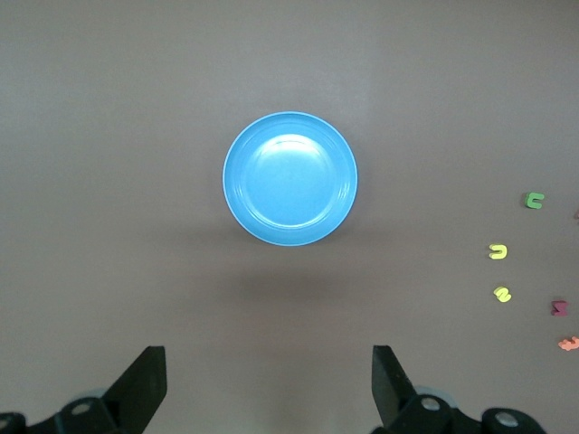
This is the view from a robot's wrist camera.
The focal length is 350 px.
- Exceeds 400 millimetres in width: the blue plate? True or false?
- False
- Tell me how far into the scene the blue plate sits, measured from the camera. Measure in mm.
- Roughly 526 millimetres
